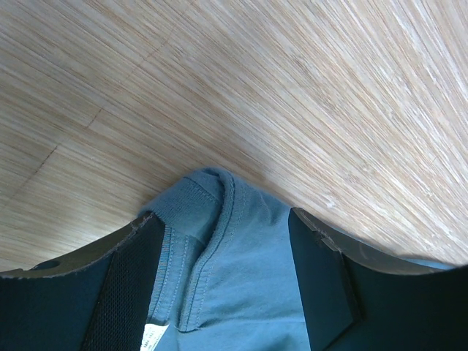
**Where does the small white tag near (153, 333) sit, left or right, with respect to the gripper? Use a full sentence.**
Horizontally, the small white tag near (153, 333) is offset from the gripper to the left.

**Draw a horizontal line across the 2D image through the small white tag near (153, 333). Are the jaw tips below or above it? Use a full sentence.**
The jaw tips appear above the small white tag near (153, 333) in the 2D image.

